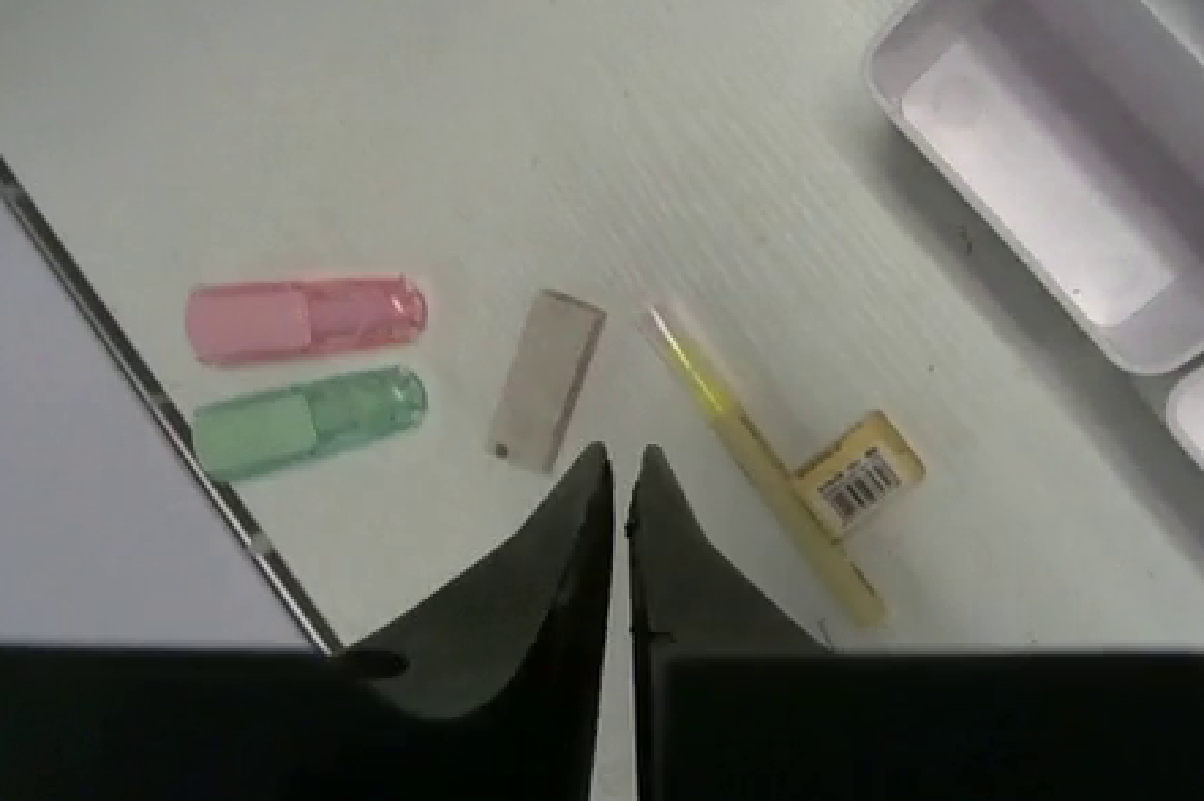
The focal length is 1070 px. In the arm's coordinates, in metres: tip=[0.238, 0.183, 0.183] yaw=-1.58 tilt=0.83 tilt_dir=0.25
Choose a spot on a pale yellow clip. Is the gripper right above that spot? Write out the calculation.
Pale yellow clip: at (772, 467)
Going straight down, the gripper lands at: (801, 359)
Error right in the image ~ -0.007 m
Error up in the image ~ -0.031 m
Image right, in the arm's axes = (cos(yaw), sin(yaw)) = (cos(-1.58), sin(-1.58)) = (-0.009, -1.000)
Image up, in the arm's axes = (-sin(yaw), cos(yaw)) = (1.000, -0.009)
Move = error right * image right + error up * image up = -0.007 * (-0.009, -1.000) + (-0.031) * (1.000, -0.009) = (-0.031, 0.007) m
Goal = tip + move = (0.238, 0.183) + (-0.031, 0.007) = (0.207, 0.190) m
Length of the move = sqrt((-0.031)**2 + 0.007**2) = 0.032 m
Lined up (within 0.02 m)? 0.032 >= 0.02, so no
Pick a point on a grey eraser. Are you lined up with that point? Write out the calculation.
Grey eraser: at (543, 380)
Going straight down, the gripper lands at: (801, 359)
Error right in the image ~ -0.077 m
Error up in the image ~ -0.008 m
Image right, in the arm's axes = (cos(yaw), sin(yaw)) = (cos(-1.58), sin(-1.58)) = (-0.009, -1.000)
Image up, in the arm's axes = (-sin(yaw), cos(yaw)) = (1.000, -0.009)
Move = error right * image right + error up * image up = -0.077 * (-0.009, -1.000) + (-0.008) * (1.000, -0.009) = (-0.007, 0.077) m
Goal = tip + move = (0.238, 0.183) + (-0.007, 0.077) = (0.231, 0.260) m
Length of the move = sqrt((-0.007)**2 + 0.077**2) = 0.077 m
Lined up (within 0.02 m)? 0.077 >= 0.02, so no
